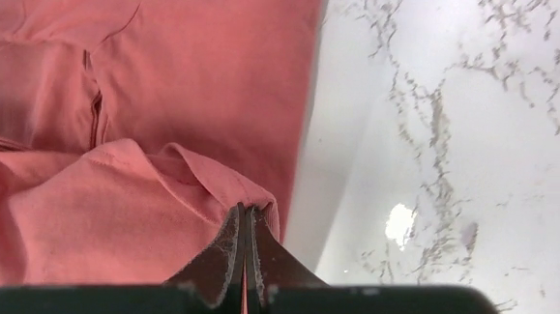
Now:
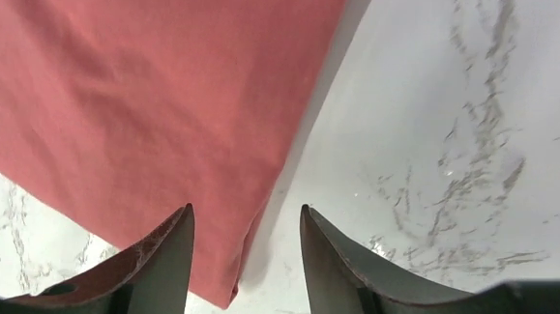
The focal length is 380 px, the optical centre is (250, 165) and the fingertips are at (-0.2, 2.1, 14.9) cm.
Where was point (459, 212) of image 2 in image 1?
[436, 275]
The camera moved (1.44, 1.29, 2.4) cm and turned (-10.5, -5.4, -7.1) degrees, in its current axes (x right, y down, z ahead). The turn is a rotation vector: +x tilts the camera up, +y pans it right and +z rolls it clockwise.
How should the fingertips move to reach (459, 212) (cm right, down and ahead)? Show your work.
Same point in image 1: (436, 275)
Lens distortion: small, but the shift is too small to rely on once the turn is undone
Estimated depth ≈ 16.8 cm
Right of the camera ≈ 9.4 cm
Down from the camera ≈ 2.1 cm
Offset = (right, down, depth) − fingertips = (9.4, 2.1, 16.8) − (-0.2, 2.1, 14.9) = (9.6, 0.0, 1.9) cm
If I closed now, would that point be between the fingertips? no
